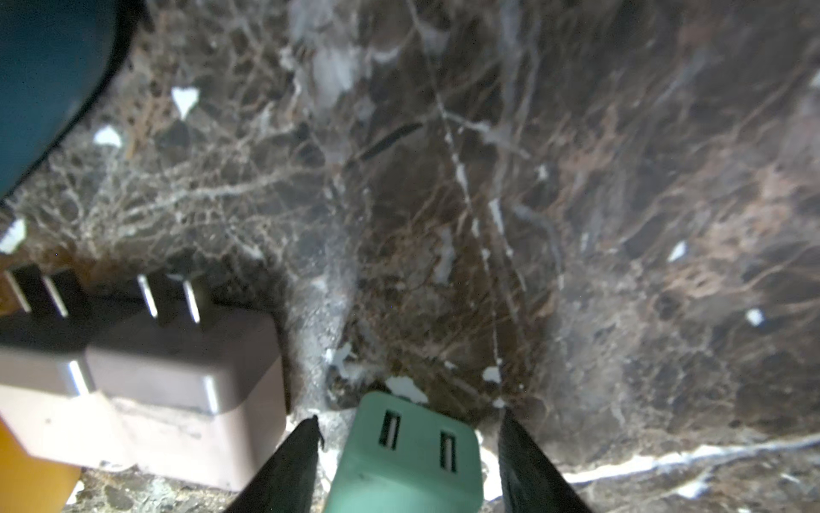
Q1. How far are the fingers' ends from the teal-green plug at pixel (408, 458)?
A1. 17 millimeters

